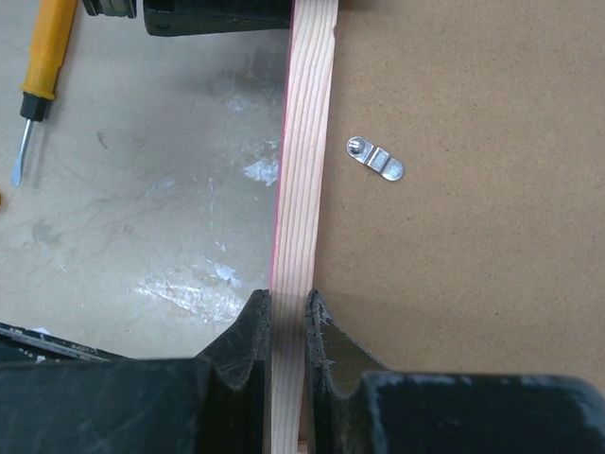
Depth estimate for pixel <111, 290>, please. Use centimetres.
That's 27.1 centimetres.
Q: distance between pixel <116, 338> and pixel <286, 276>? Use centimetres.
Looks like 18.2 centimetres.
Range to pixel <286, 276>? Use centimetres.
14.9 centimetres.
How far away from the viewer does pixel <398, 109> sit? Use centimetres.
I'd say 15.9 centimetres.
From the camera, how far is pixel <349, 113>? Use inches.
6.2 inches.
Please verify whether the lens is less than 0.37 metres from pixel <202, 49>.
Yes.
